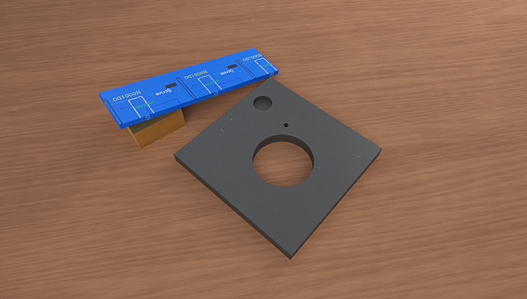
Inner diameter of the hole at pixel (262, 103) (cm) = 2
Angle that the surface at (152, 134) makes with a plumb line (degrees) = 0
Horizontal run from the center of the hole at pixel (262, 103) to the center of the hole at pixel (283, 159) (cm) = 6
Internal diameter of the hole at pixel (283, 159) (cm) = 5
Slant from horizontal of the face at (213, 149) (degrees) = 0
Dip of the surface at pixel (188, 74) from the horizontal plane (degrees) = 11
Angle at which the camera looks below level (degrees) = 56
